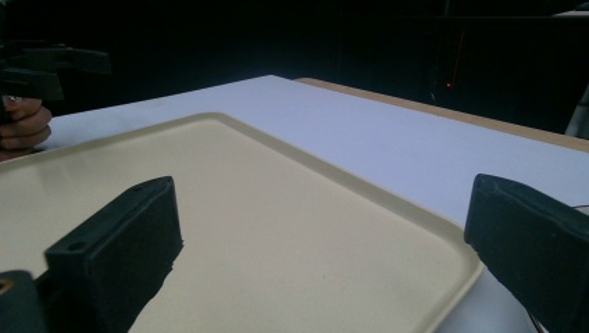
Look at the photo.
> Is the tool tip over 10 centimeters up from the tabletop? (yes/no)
no
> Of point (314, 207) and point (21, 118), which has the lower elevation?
point (314, 207)
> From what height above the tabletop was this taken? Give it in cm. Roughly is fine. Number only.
15
